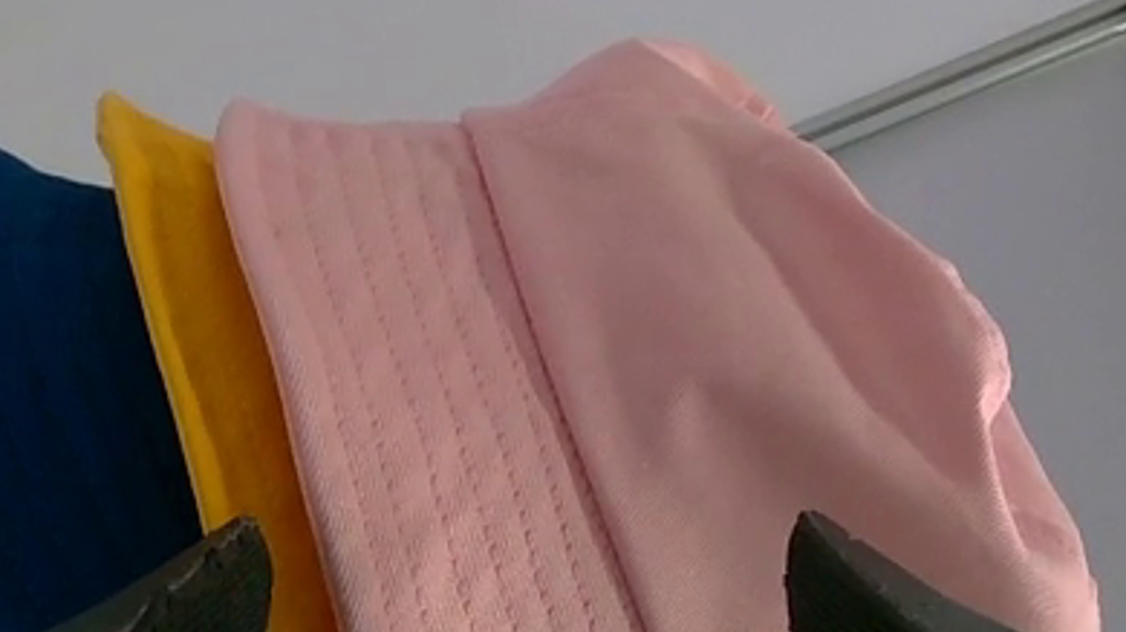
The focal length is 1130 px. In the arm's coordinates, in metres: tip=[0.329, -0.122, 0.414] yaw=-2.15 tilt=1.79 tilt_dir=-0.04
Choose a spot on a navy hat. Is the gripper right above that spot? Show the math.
Navy hat: pixel (47, 497)
Where the gripper would land: (340, 604)
Error right in the image ~ -0.025 m
Error up in the image ~ 0.017 m
Image right, in the arm's axes = (cos(yaw), sin(yaw)) = (cos(-2.15), sin(-2.15)) = (-0.547, -0.837)
Image up, in the arm's axes = (-sin(yaw), cos(yaw)) = (0.837, -0.547)
Move = error right * image right + error up * image up = -0.025 * (-0.547, -0.837) + 0.017 * (0.837, -0.547) = (0.028, 0.012) m
Target = tip + move = (0.329, -0.122) + (0.028, 0.012) = (0.357, -0.110) m
Distance to move = sqrt(0.028**2 + 0.012**2) = 0.030 m
Lined up (within 0.02 m)? 0.030 >= 0.02, so no
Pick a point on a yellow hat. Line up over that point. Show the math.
Yellow hat: pixel (194, 295)
Where the gripper would land: (340, 604)
Error right in the image ~ -0.042 m
Error up in the image ~ 0.032 m
Image right, in the arm's axes = (cos(yaw), sin(yaw)) = (cos(-2.15), sin(-2.15)) = (-0.547, -0.837)
Image up, in the arm's axes = (-sin(yaw), cos(yaw)) = (0.837, -0.547)
Move = error right * image right + error up * image up = -0.042 * (-0.547, -0.837) + 0.032 * (0.837, -0.547) = (0.050, 0.018) m
Target = tip + move = (0.329, -0.122) + (0.050, 0.018) = (0.379, -0.104) m
Distance to move = sqrt(0.050**2 + 0.018**2) = 0.053 m
Lined up to begin with (within 0.02 m)? 0.053 >= 0.02, so no
